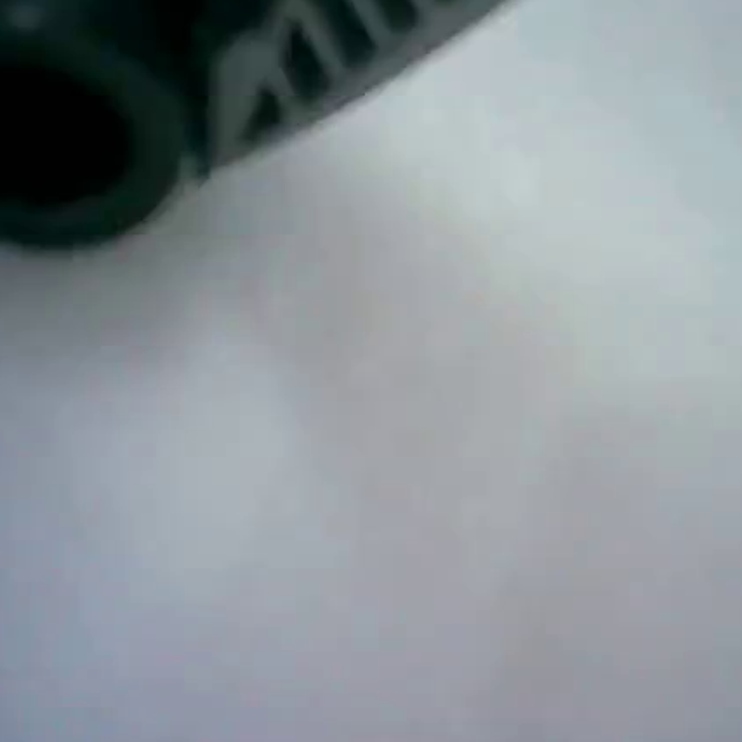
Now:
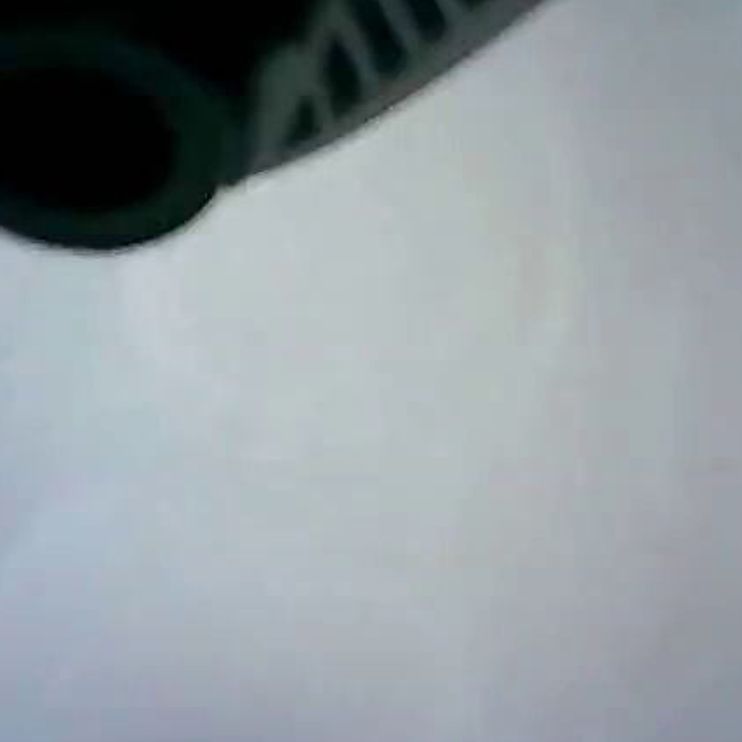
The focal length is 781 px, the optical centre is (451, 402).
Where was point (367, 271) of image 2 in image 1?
[490, 409]
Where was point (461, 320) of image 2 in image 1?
[631, 480]
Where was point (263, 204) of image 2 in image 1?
[317, 302]
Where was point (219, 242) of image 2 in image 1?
[234, 351]
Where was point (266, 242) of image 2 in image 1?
[319, 357]
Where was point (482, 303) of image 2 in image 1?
[673, 463]
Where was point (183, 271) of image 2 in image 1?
[169, 387]
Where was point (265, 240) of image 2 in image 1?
[316, 354]
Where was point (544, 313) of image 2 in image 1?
out of view
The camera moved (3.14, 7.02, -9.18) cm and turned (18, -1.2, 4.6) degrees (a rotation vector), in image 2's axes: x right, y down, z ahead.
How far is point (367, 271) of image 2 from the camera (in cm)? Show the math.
Match in image 1: (490, 409)
Lens distortion: small
Corrected for the turn = (490, 409) rotated by (-18, 1.2, -4.6) degrees = (520, 659)
Shift in y = 659 - 271 = 388 px
Pixels from centre = 659 - 402 = 257 px
Depth = (focal length · move down - pixels from centre · move ahead) / shift = (781 · 7.02 - 257 · (-9.18)) / 388 = (5482.62 - (-2359.26)) / 388 = 7841.88 / 388 = 20.2 cm
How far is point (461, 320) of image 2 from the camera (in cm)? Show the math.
Match in image 1: (631, 480)
Lens distortion: small
Corrected for the turn = (631, 480) rotated by (-18, 1.2, -4.6) degrees = (681, 728)
Shift in y = 728 - 320 = 408 px
Pixels from centre = 728 - 402 = 326 px
Depth = (focal length · move down - pixels from centre · move ahead) / shift = (781 · 7.02 - 326 · (-9.18)) / 408 = (5482.62 - (-2992.68)) / 408 = 8475.3 / 408 = 20.8 cm
